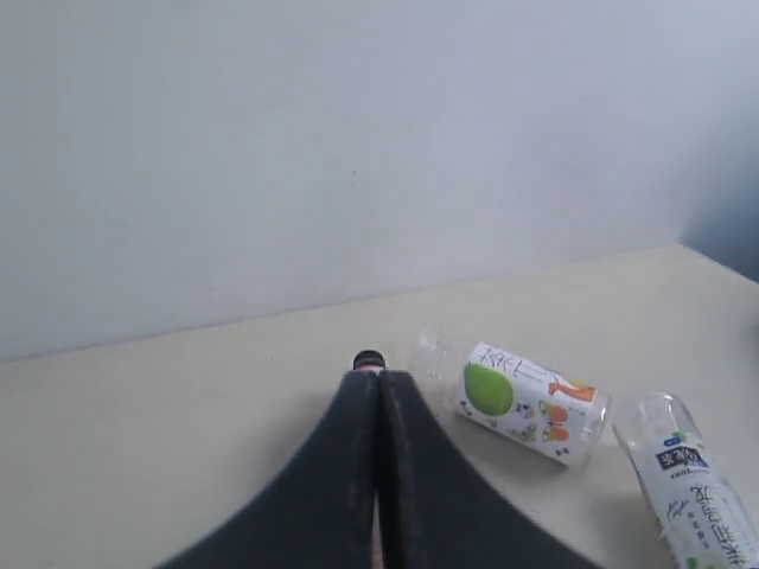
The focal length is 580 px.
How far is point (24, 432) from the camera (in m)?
0.475
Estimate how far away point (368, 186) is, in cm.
63.9
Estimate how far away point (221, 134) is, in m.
0.537
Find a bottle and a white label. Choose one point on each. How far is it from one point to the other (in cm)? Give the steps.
Bottle: at (707, 532), depth ≈ 40.2 cm
White label: at (512, 396), depth ≈ 51.1 cm
Difference in the image plane ≈ 12.7 cm
Depth difference = 51.1 − 40.2 = 10.9 cm
Total distance = √(difference in the image plane² + depth difference²) = √(12.7² + 10.9²) = 16.7 cm
